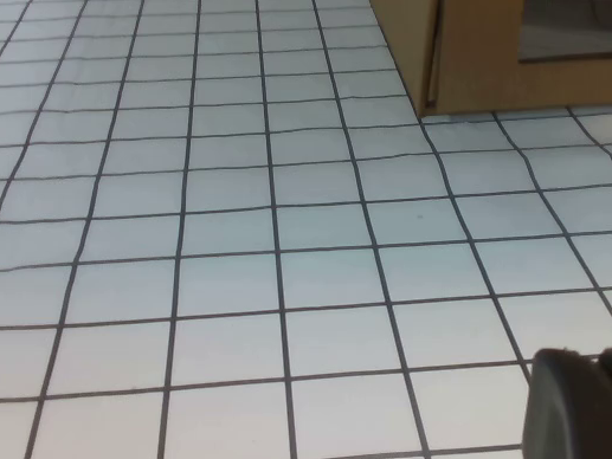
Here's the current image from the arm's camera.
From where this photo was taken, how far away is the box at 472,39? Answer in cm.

Somewhere near 41.3 centimetres.

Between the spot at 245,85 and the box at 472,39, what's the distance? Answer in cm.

approx 15.4 centimetres

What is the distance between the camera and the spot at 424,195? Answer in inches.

The camera is 15.1 inches from the spot at 424,195.

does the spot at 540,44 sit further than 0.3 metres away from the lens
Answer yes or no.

yes

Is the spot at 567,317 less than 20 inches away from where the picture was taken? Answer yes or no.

yes

